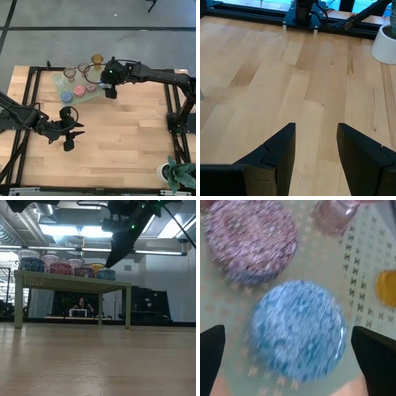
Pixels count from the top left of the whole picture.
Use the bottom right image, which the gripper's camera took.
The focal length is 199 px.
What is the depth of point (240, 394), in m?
0.136
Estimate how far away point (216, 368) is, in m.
0.094
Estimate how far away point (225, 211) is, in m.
0.124
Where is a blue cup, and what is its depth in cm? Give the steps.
Location: (298, 329)
Edge pixels: (252, 312), (345, 348)
Apparent size = sqrt((345 - 252)^2 + (348 - 312)^2) = 100 px
Actual size: about 6.1 cm
Depth = focal length * actual size / apparent size = 199 * 6.1 / 100 = 12.1 cm
